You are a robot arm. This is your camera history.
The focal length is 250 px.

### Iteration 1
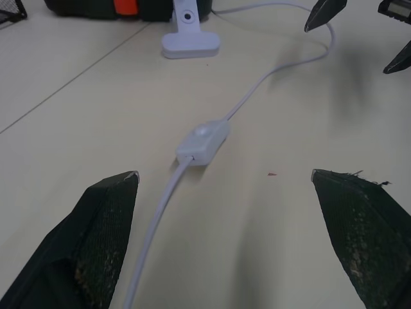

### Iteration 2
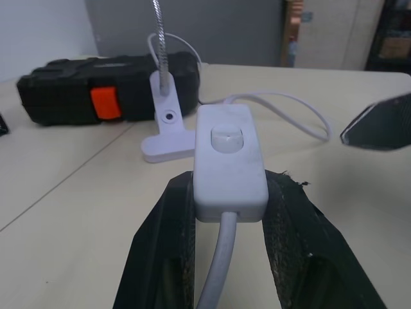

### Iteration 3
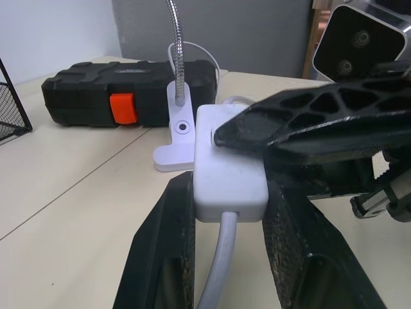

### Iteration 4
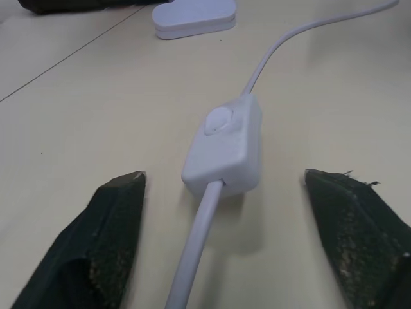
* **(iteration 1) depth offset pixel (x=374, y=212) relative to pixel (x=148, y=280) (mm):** -78
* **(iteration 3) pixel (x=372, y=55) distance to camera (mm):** 117
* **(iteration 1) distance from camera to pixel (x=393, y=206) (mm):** 67
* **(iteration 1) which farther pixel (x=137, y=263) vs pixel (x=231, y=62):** pixel (x=231, y=62)
